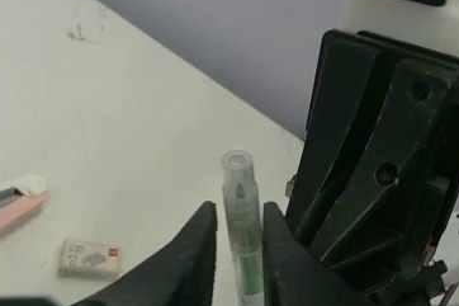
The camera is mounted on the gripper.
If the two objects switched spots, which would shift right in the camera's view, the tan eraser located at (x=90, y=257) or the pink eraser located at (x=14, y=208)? The pink eraser
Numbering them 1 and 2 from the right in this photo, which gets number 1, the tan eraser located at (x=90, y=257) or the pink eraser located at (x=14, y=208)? The tan eraser
